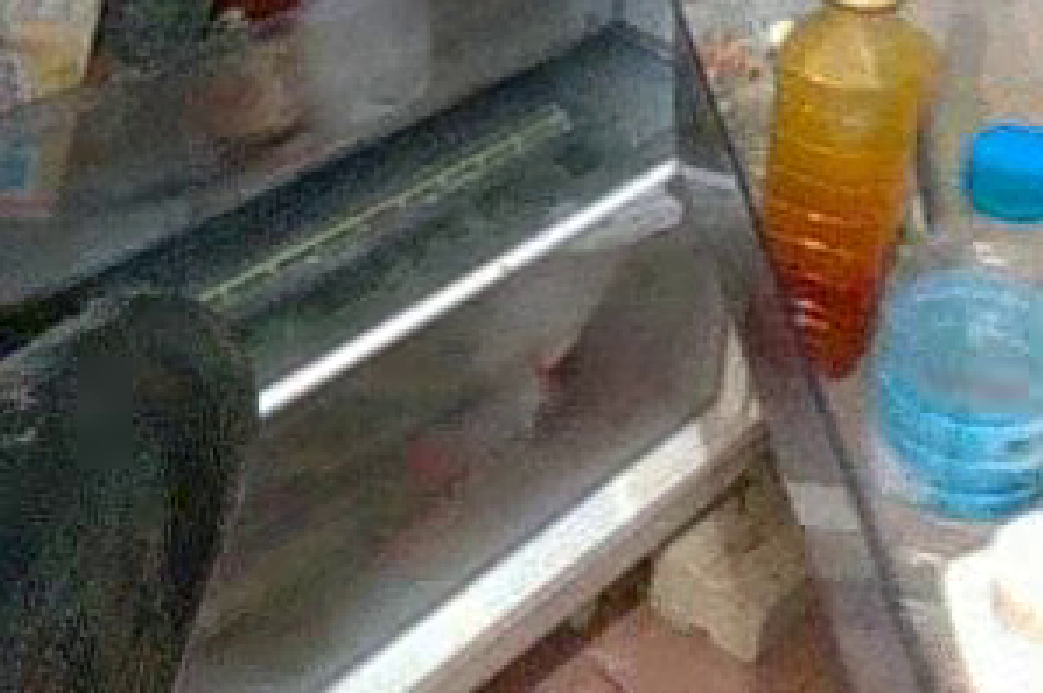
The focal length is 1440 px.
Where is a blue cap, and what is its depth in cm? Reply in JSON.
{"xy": [1020, 162], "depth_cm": 43.2}
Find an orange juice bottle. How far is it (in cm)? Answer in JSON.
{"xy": [855, 71], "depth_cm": 53.4}
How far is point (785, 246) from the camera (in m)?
0.598
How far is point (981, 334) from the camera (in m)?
0.456
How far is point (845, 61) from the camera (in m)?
0.535
